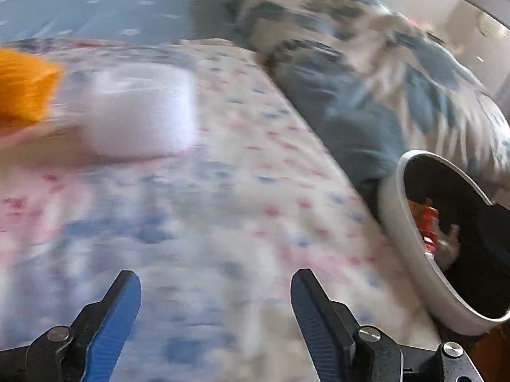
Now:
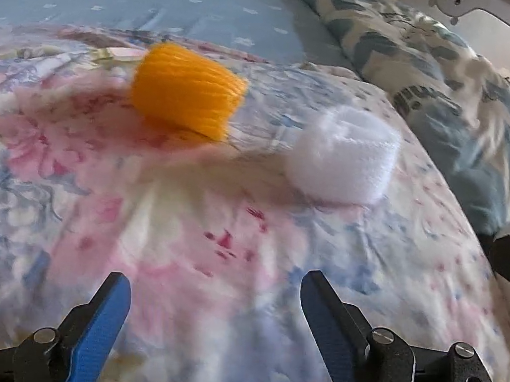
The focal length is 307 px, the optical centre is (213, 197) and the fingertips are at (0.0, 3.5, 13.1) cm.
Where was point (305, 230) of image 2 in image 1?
[92, 186]
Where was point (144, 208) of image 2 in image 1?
out of view
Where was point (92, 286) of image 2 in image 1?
out of view
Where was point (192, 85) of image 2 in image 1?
[4, 79]
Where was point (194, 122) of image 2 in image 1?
[14, 110]
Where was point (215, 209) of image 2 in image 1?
[16, 179]
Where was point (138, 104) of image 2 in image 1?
out of view
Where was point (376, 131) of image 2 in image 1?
[164, 78]
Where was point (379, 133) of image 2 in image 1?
[165, 79]
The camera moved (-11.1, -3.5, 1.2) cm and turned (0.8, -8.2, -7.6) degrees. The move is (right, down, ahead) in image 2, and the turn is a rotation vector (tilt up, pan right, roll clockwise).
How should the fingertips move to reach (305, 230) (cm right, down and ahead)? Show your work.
Same point in image 1: (92, 186)
Lens distortion: small
Without the rotation = (92, 186) rotated by (-0.8, 8.2, 7.6) degrees = (142, 178)
Parallax in x = 142 - 305 = -163 px
Pixels from centre = 142 - 213 = -71 px
Depth = (focal length * move right - pixels from centre * move ahead) / parallax = (307 * (-11.1) - (-71) * 1.2) / (-163) = (-3407.7 - (-85.2)) / (-163) = -3322.5 / (-163) = 20.4 cm
Right of the camera ≈ 6.3 cm
Down from the camera ≈ 2.3 cm
From the fingertips = (right, down, depth) - fingertips = (6.3, 2.3, 20.4) - (0.0, 3.5, 13.1) = (6.3, -1.2, 7.3) cm
Would the fingertips close on that exact spot? no
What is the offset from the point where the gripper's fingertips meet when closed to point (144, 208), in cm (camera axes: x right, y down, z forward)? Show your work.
Same point in image 1: out of view, so can't triangulate
Depth by eye ≈ 18.6 cm
Right of the camera = (x - centre x) * depth / focal length = (144 - 213) * 18.6 / 307 = -4.2 cm
Down from the camera = (y - centre y) * depth / focal length = (208 - 197) * 18.6 / 307 = 0.7 cm
From the fingertips = (right, down, depth) - fingertips = (-4.2, 0.7, 18.6) - (0.0, 3.5, 13.1) = (-4.2, -2.8, 5.5) cm
Would the fingertips close on that exact spot? no
